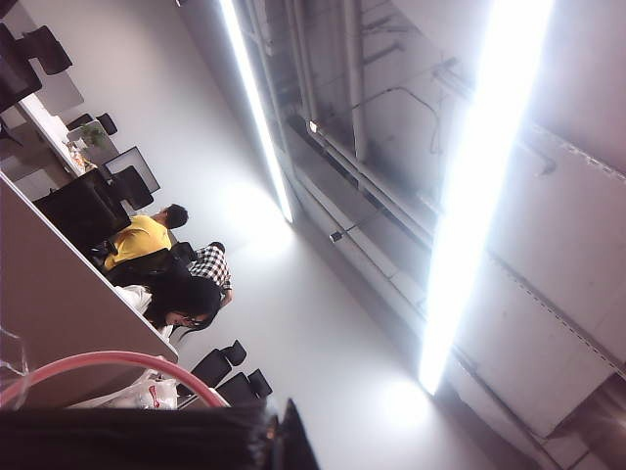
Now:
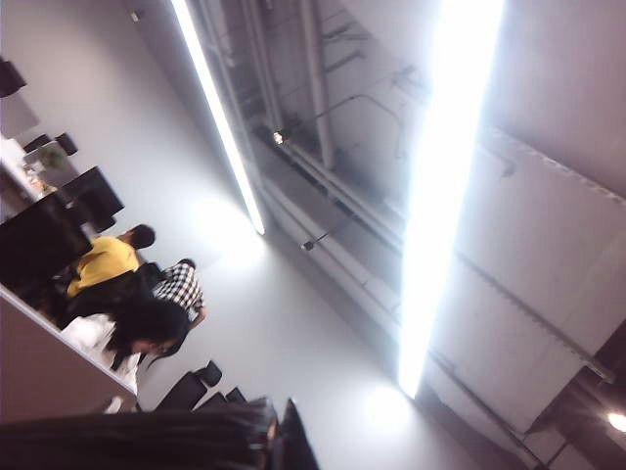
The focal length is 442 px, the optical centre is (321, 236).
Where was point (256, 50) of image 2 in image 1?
[296, 38]
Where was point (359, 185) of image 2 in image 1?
[391, 179]
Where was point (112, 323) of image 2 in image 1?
[149, 295]
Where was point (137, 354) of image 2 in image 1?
[170, 326]
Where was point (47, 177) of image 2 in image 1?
[88, 155]
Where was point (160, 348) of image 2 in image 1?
[193, 321]
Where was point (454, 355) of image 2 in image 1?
[478, 354]
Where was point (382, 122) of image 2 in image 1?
[419, 116]
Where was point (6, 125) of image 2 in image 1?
[51, 102]
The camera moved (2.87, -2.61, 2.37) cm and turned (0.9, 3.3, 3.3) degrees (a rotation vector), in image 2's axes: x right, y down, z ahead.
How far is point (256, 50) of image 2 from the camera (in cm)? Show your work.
Match in image 1: (296, 38)
Lens distortion: small
With the camera's turn undone = (296, 38) rotated by (-0.9, -3.3, -3.3) degrees = (259, 48)
Disparity in x = 259 - 256 = 3 px, too small to triangulate
Depth: about 481.0 cm
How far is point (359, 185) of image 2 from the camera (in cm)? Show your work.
Match in image 1: (391, 179)
Lens distortion: small
With the camera's turn undone = (391, 179) rotated by (-0.9, -3.3, -3.3) degrees = (362, 183)
Disparity in x = 362 - 359 = 3 px, too small to triangulate
Depth: about 505.6 cm
